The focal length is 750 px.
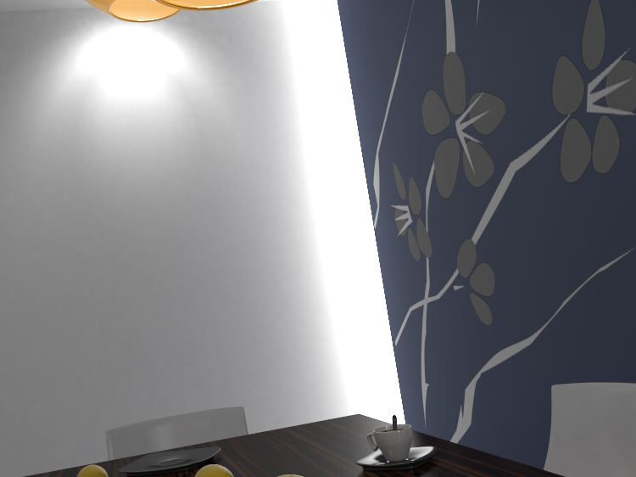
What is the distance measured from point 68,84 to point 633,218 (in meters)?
3.46

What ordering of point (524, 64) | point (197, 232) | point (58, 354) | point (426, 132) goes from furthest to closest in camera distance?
point (197, 232) > point (58, 354) > point (426, 132) > point (524, 64)

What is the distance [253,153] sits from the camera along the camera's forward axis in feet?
16.0

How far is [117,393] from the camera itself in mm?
4468

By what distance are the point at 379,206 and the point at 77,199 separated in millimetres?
1844

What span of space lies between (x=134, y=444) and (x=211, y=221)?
222cm

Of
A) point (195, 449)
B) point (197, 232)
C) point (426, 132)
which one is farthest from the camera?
point (197, 232)

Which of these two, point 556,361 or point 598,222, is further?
point 556,361

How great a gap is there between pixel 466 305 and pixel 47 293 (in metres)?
2.44

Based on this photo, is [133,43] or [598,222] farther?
[133,43]

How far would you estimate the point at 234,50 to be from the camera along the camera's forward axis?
4.93 meters

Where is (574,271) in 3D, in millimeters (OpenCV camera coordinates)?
(944, 119, 2823)

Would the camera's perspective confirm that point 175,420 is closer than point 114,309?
Yes

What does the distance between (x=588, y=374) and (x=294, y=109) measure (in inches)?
110

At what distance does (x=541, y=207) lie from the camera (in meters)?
2.97

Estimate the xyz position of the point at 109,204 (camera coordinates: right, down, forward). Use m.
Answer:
(-1.29, -0.21, 4.59)

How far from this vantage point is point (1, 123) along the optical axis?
447 cm

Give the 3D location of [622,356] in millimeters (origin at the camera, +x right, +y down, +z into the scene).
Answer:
(1036, 402, 2634)

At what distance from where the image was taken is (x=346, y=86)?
16.8 ft

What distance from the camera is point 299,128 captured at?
16.4ft

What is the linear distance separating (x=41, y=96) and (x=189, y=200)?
111cm

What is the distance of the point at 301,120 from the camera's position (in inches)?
197

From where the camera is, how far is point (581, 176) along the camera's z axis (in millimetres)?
2712
